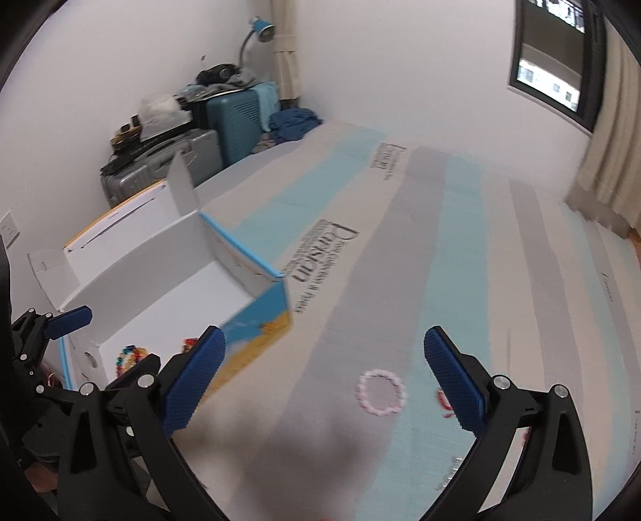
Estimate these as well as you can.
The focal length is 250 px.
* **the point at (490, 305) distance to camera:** 42.6 cm
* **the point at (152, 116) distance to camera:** 56.7 cm
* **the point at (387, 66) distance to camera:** 80.2 cm
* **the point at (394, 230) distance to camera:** 58.2 cm
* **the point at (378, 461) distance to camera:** 23.5 cm
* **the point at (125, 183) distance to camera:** 51.9 cm
